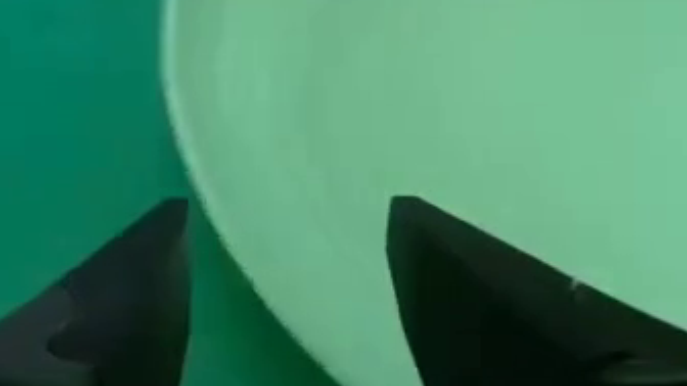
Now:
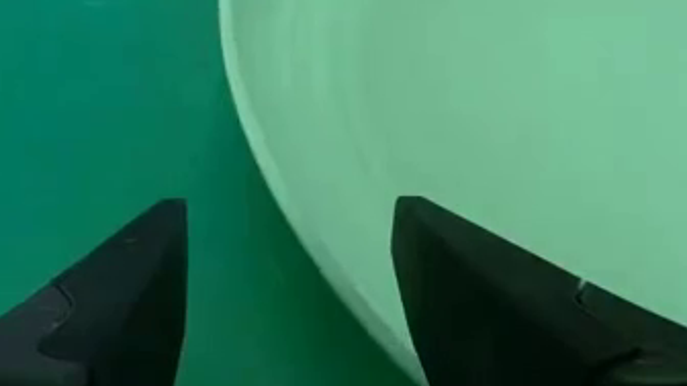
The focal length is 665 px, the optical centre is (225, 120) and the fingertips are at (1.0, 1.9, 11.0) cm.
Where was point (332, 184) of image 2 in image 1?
[270, 212]
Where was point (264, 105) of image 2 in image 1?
[205, 129]
